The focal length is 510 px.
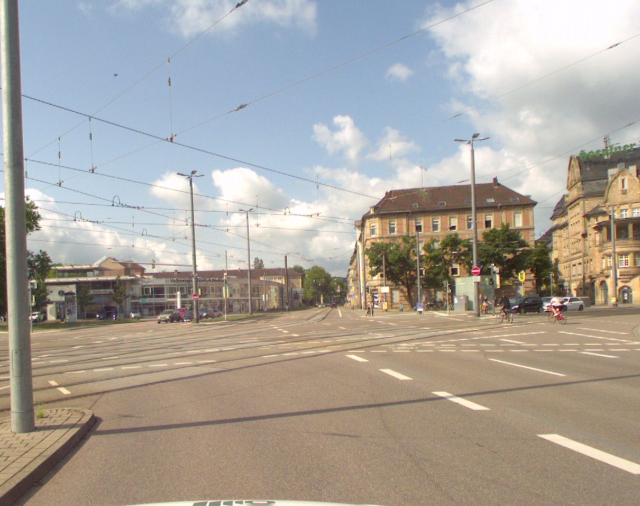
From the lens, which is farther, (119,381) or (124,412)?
(119,381)

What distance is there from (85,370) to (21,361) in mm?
4486

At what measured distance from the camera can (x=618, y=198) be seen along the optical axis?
3573 inches

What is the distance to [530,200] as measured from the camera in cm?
8698

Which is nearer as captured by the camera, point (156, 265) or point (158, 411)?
point (158, 411)

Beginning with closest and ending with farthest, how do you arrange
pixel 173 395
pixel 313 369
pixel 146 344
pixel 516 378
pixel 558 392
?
1. pixel 173 395
2. pixel 558 392
3. pixel 516 378
4. pixel 313 369
5. pixel 146 344

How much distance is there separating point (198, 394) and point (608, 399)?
6733 millimetres

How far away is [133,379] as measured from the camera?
34.2ft

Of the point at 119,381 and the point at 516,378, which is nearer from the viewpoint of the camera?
the point at 119,381

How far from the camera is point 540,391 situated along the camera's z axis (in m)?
9.70

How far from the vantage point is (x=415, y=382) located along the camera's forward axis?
1067cm

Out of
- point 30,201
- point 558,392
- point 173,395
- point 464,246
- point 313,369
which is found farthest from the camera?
point 464,246

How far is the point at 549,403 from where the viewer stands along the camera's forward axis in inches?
342

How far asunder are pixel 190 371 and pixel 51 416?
5825 millimetres

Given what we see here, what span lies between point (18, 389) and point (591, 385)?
11036 mm

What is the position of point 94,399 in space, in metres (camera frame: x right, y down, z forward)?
(-3.85, 2.45, 8.01)

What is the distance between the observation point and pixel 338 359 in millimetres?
14344

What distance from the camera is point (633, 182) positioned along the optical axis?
90.0m

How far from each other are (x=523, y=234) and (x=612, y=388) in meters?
80.0

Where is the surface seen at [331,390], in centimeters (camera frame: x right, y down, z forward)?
(16, 251, 944)

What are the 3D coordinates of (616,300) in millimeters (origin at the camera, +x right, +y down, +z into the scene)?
(37322, 6549, 74577)

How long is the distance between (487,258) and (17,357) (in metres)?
68.5

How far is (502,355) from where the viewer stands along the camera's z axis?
15.7 meters
